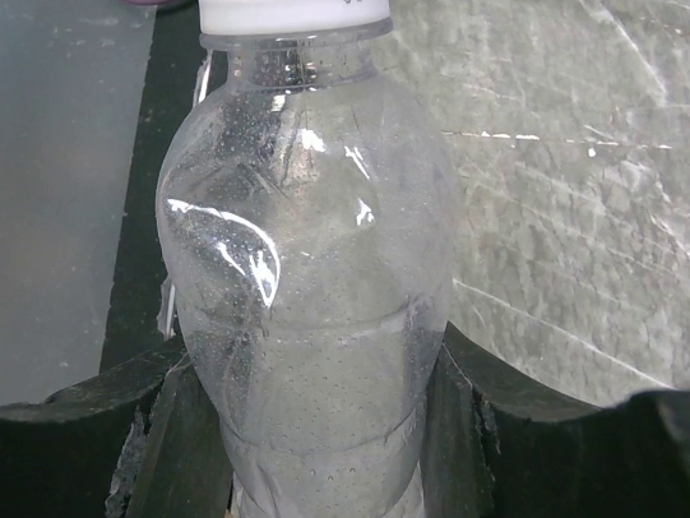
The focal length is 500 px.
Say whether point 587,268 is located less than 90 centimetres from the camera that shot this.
yes
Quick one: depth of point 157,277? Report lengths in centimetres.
The depth is 40.0 centimetres.
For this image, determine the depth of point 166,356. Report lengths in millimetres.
98 millimetres or so.
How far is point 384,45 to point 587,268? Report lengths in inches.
Straight line: 9.6 inches.
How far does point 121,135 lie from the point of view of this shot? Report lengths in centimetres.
Looks like 42.1 centimetres.
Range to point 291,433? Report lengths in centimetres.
It's 8.3 centimetres away.
